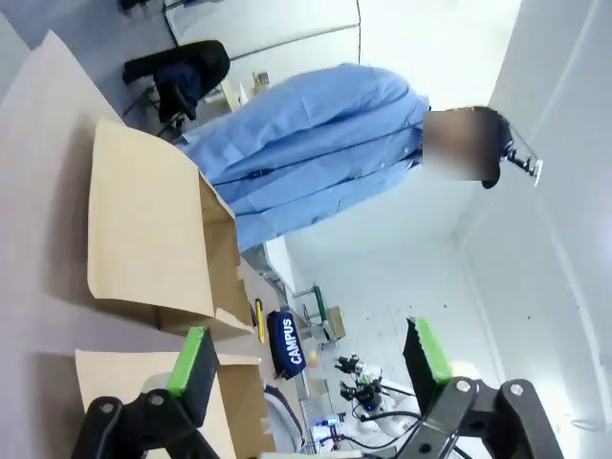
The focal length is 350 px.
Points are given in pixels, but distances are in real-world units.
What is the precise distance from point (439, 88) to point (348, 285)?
253.5 cm

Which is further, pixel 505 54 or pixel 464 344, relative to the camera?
pixel 464 344

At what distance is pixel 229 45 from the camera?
107.79 inches

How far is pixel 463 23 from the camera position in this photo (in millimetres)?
2436

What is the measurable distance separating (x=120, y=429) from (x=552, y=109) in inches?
127.32

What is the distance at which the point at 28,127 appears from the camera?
24.8 cm

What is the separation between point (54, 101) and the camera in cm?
29.4

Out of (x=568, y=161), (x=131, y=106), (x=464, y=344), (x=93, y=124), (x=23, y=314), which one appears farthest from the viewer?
(x=464, y=344)

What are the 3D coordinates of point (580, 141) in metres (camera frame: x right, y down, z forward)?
(2.120, -0.721, 2.007)

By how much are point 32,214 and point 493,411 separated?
353 mm

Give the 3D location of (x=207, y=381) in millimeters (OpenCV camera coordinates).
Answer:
(-37, 54, 117)

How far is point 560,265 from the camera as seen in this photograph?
247.9 centimetres

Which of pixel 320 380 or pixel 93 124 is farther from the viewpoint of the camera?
pixel 320 380

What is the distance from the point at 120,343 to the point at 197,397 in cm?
29.5

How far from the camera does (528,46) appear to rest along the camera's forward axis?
227.9cm

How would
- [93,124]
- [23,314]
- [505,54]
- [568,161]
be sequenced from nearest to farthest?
[23,314]
[93,124]
[568,161]
[505,54]

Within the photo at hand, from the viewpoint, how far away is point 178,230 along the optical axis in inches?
16.25

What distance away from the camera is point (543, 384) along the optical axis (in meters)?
2.720

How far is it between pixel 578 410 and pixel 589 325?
86.1cm

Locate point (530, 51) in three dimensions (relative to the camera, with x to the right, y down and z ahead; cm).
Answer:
(195.8, -160.1, 227.7)

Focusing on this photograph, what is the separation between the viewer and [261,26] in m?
2.626

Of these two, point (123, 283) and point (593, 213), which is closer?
point (123, 283)

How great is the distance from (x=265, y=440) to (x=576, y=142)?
9.502 ft
